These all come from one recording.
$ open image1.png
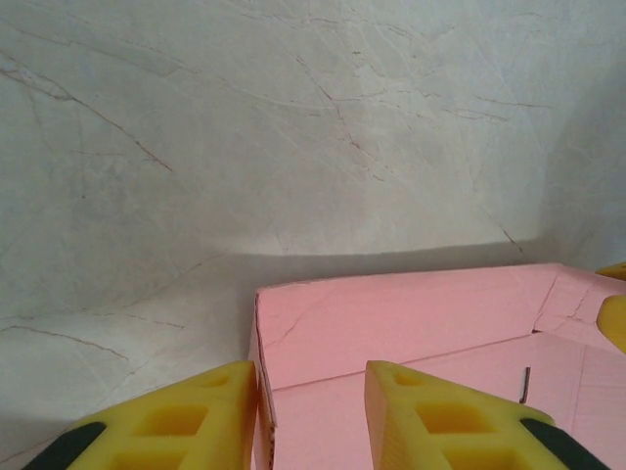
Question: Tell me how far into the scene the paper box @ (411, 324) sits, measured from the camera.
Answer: About 15 cm.

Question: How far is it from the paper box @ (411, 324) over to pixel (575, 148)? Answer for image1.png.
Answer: approx 12 cm

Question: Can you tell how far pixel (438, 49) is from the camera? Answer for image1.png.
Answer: That's 14 cm.

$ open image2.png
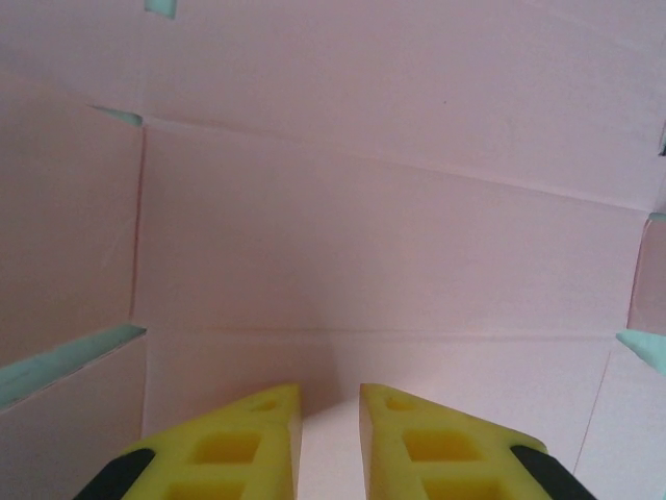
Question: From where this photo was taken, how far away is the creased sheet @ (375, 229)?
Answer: 9 cm.

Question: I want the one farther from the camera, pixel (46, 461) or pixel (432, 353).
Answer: The farther one is pixel (432, 353).

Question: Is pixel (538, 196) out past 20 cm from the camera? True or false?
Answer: False.

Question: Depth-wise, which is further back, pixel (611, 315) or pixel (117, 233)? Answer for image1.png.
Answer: Pixel (611, 315) is the farther one.

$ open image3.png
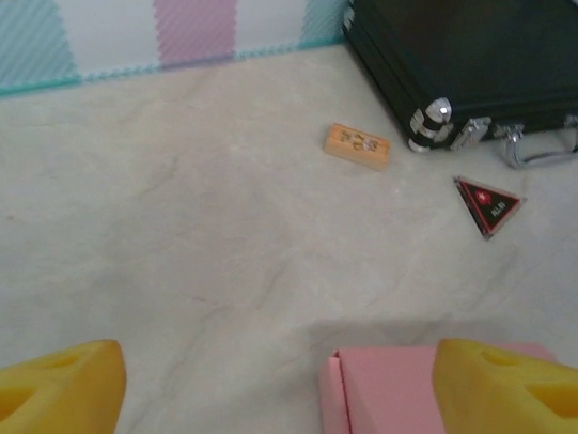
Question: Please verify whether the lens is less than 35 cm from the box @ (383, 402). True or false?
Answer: True.

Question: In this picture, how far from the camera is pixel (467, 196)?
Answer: About 40 cm from the camera.

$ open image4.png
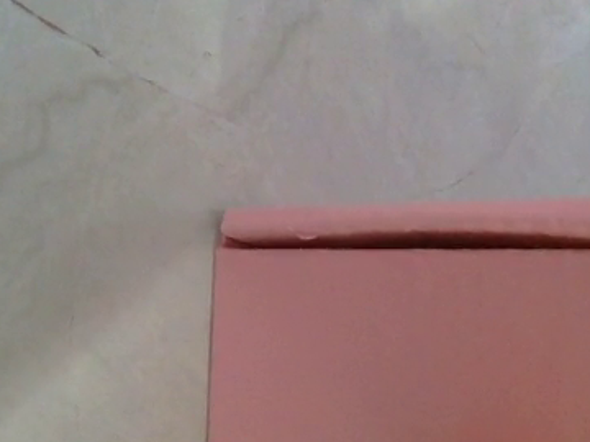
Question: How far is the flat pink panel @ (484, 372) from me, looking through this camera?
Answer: Roughly 11 cm.

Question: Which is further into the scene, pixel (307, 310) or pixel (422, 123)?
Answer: It would be pixel (422, 123).

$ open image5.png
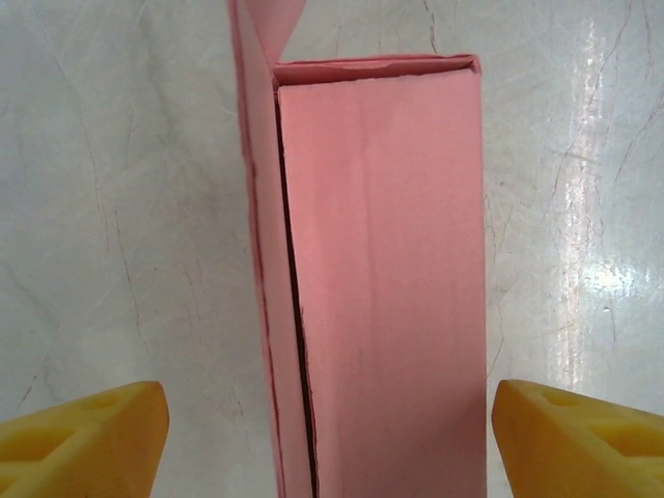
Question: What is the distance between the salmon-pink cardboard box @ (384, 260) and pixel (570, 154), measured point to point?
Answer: ~14 cm

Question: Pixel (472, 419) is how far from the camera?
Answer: I'd estimate 9 cm.

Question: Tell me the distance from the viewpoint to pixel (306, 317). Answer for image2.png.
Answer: It's 9 cm away.

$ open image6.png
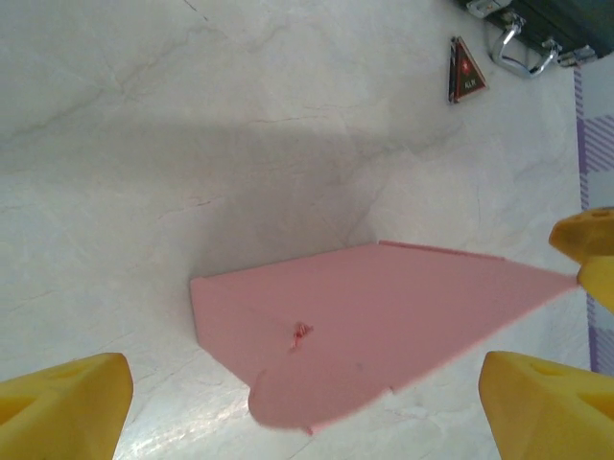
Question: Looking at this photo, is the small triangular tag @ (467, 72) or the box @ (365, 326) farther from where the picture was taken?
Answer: The small triangular tag sits farther back.

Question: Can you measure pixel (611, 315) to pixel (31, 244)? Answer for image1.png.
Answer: Around 20 cm, point to point.

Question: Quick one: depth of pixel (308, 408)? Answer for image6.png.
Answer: The camera is 10 cm from pixel (308, 408).

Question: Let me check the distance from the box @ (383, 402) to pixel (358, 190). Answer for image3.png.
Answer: Close to 20 cm.

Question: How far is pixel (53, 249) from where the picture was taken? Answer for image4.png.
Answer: The depth is 12 cm.

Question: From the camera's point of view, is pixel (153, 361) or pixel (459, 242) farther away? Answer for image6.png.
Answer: Probably pixel (459, 242).

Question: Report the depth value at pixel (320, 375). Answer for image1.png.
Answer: Pixel (320, 375) sits about 14 cm away.

